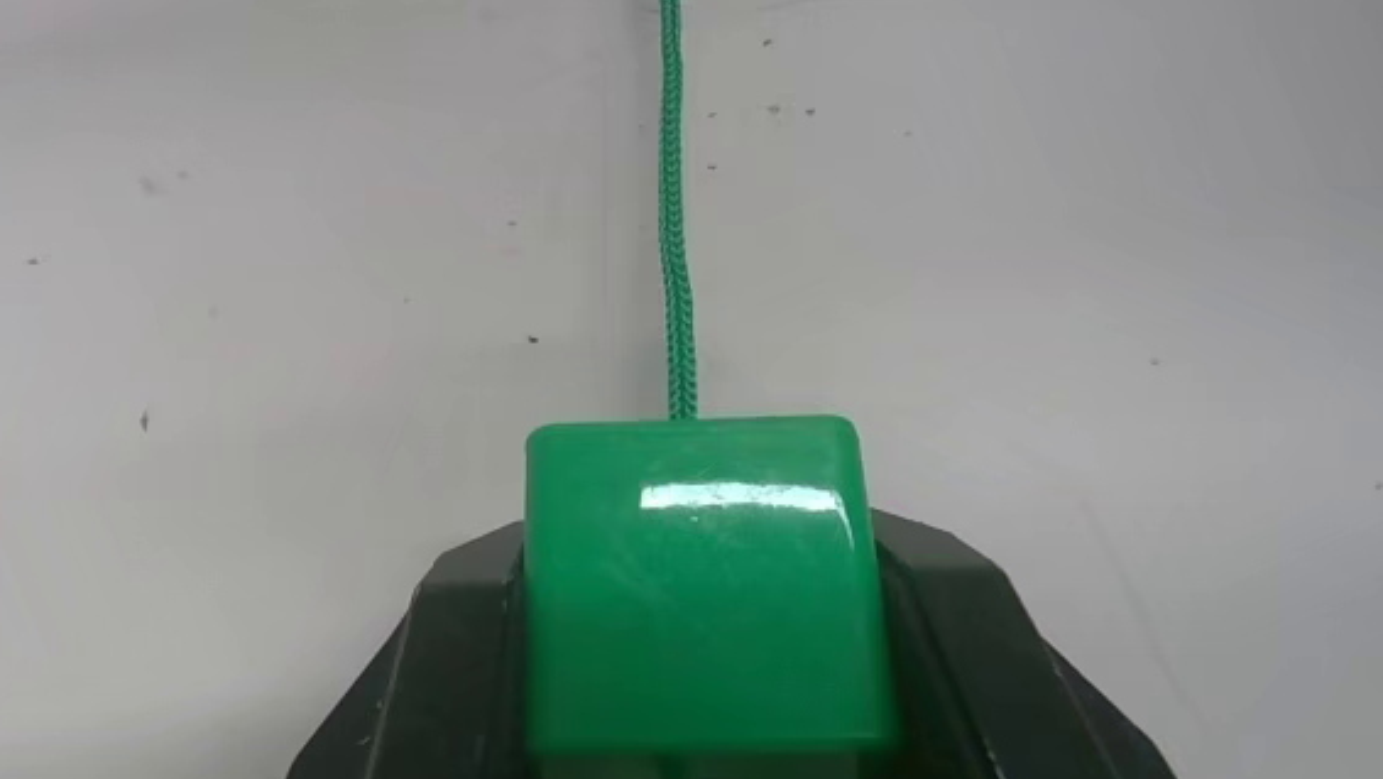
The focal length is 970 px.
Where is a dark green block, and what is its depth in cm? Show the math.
Pixel: (708, 608)
Endpoints: (529, 630), (881, 620)
Size in pixels = √((881 − 529)² + (630 − 620)²) = 352 px
True size ≈ 2.7 cm
Depth = focal length × true size / size in pixels = 970 × 2.7 / 352 = 7.4 cm
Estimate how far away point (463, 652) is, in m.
0.069
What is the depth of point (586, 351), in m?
0.117
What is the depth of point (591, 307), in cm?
11.9
